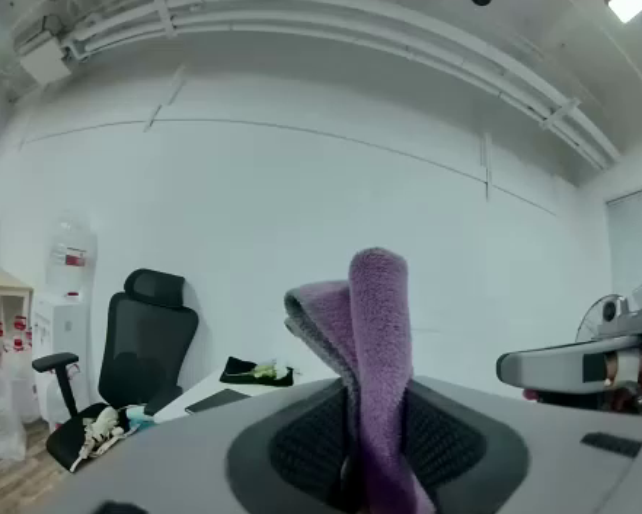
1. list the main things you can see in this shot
A folded purple and grey cloth, a black office chair, a water dispenser with a bottle on top, a fan, and white pipes near the ceiling.
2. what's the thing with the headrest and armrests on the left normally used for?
It's an office chair, used for sitting at a desk.
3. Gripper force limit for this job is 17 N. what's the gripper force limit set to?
The gripper force limit is 17 N.
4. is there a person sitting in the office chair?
No, nobody is sitting in it.
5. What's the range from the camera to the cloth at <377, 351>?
~8.0 centimetres
